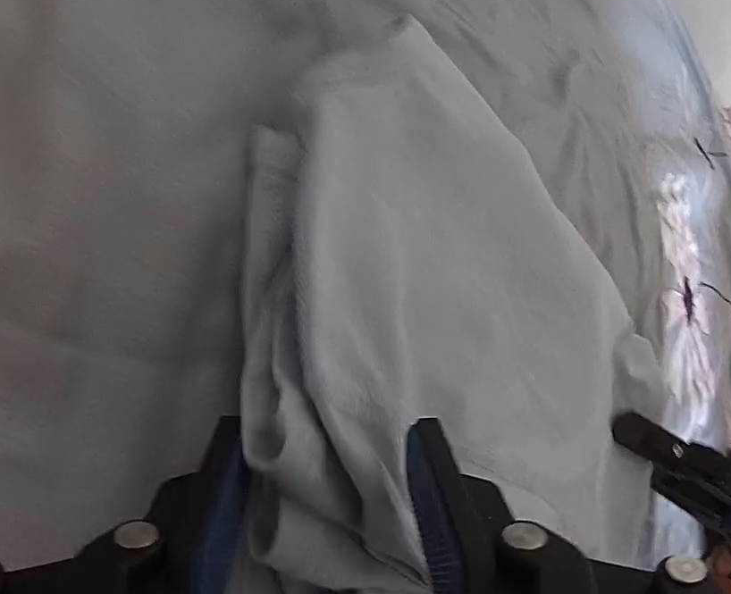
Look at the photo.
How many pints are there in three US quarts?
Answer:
There are six pints in three US quarts.
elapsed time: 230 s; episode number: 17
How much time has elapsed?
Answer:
The elapsed time is 230 seconds.
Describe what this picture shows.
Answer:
Black gripper jaws are positioned around a folded, light grey piece of fabric lying on a darker grey cloth surface, with another black gripper part at the right.
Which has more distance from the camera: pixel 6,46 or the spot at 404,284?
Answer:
spot at 404,284
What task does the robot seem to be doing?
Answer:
Handling or folding cloth
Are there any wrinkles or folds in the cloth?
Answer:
Yes, the cloth has visible wrinkles and folds.
